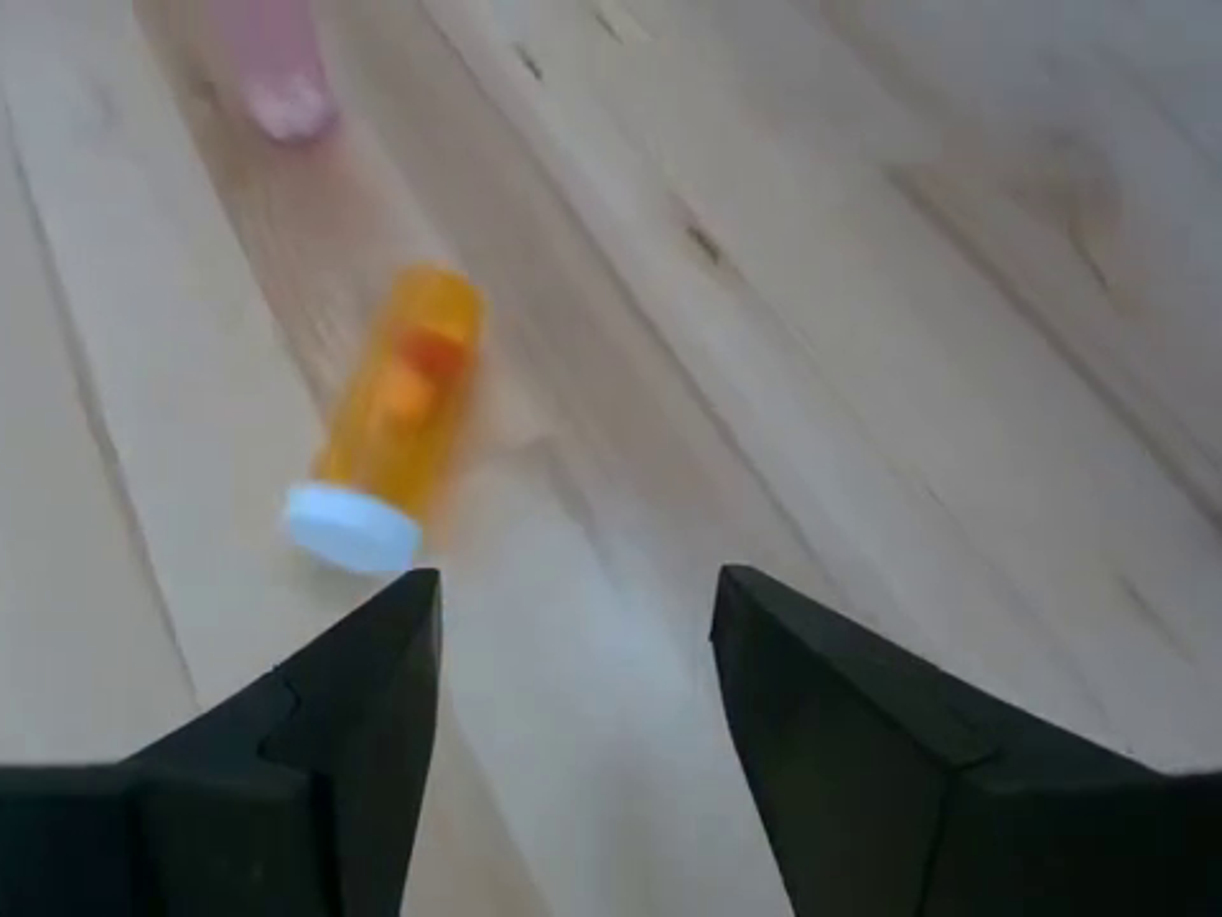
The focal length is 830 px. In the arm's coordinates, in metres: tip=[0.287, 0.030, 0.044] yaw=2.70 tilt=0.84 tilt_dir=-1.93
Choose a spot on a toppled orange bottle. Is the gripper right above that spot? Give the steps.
Toppled orange bottle: pixel (355, 510)
Where the gripper would land: (587, 687)
Gap right in the picture ≈ -0.041 m
Gap up in the picture ≈ 0.027 m
Picture right, in the arm's axes = (cos(yaw), sin(yaw)) = (cos(2.70), sin(2.70)) = (-0.904, 0.427)
Picture up, in the arm's axes = (-sin(yaw), cos(yaw)) = (-0.427, -0.904)
Move = gap right × picture right + gap up × picture up = -0.041 × (-0.904, 0.427) + 0.027 × (-0.427, -0.904) = (0.026, -0.042) m
Target = tip + move = (0.287, 0.030) + (0.026, -0.042) = (0.313, -0.012) m
Length of the move = √(0.026² + (-0.042)²) = 0.049 m
Lined up (within 0.02 m)? 0.049 ≥ 0.02, so no
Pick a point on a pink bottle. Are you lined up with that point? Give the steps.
Pink bottle: pixel (271, 39)
Where the gripper would land: (587, 687)
Gap right in the picture ≈ -0.067 m
Gap up in the picture ≈ 0.141 m
Picture right, in the arm's axes = (cos(yaw), sin(yaw)) = (cos(2.70), sin(2.70)) = (-0.904, 0.427)
Picture up, in the arm's axes = (-sin(yaw), cos(yaw)) = (-0.427, -0.904)
Move = gap right × picture right + gap up × picture up = -0.067 × (-0.904, 0.427) + 0.141 × (-0.427, -0.904) = (0.000, -0.156) m
Target = tip + move = (0.287, 0.030) + (0.000, -0.156) = (0.287, -0.126) m
Length of the move = √(0.000² + (-0.156)²) = 0.156 m
Lined up (within 0.02 m)? 0.156 ≥ 0.02, so no
